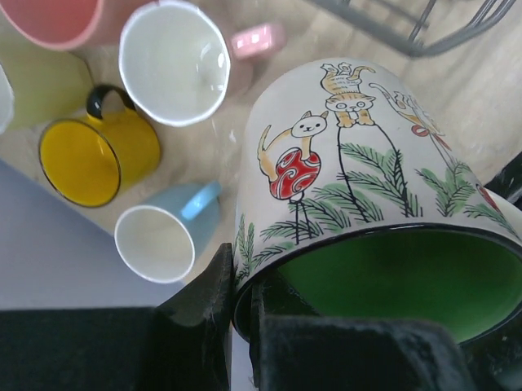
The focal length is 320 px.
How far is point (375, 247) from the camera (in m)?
0.15
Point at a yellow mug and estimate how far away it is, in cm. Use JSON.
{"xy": [95, 155], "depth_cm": 37.1}
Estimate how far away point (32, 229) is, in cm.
41.5
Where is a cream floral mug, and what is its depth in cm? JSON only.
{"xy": [360, 204], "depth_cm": 8.6}
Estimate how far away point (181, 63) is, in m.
0.30
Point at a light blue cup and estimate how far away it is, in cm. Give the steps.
Location: (164, 232)
Edges: (124, 260), (219, 210)
Apparent size = √((219 - 124)² + (260 - 210)²) = 107 px
Actual size ≈ 11.3 cm
Depth = focal length · actual size / apparent size = 320 · 11.3 / 107 = 33.8 cm
